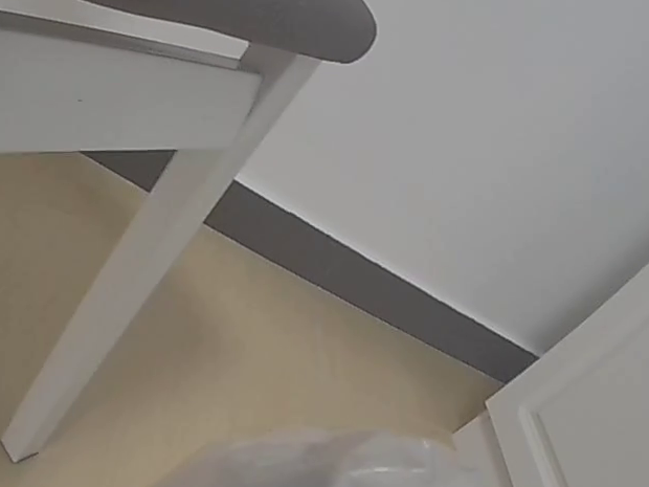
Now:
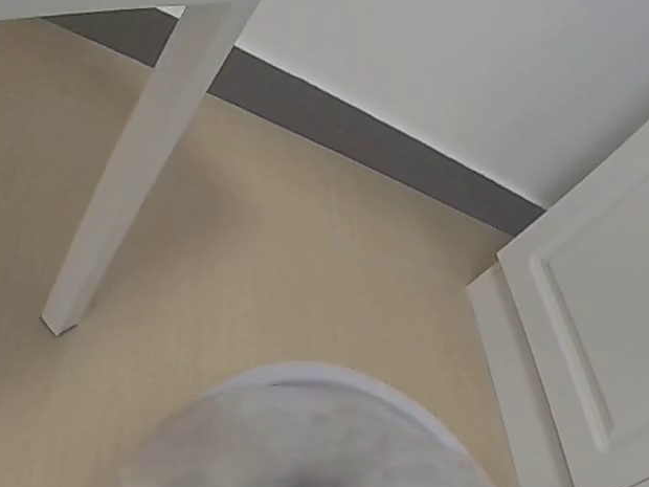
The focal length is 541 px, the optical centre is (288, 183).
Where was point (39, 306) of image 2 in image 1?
[0, 429]
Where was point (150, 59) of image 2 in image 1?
[146, 183]
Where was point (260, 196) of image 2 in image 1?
[244, 331]
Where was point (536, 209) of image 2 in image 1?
[528, 356]
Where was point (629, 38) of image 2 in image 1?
[624, 184]
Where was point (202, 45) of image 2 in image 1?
[198, 179]
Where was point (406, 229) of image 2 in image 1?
[393, 373]
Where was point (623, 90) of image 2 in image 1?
[618, 236]
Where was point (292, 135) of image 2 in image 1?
[282, 270]
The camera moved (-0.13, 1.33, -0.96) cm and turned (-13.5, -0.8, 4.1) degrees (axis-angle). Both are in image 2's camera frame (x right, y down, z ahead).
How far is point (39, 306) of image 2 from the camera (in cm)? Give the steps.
Match in image 1: (0, 429)
Lens distortion: too large to triangulate
Estimated depth ≈ 46.0 cm
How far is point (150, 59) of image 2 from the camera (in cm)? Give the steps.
Match in image 1: (146, 183)
Lens distortion: small
Without the rotation = (146, 183) rotated by (13.5, 0.8, -4.1) degrees = (146, 64)
Shift in y = 64 - 59 = 5 px, too small to triangulate
Estimated depth ≈ 79.7 cm
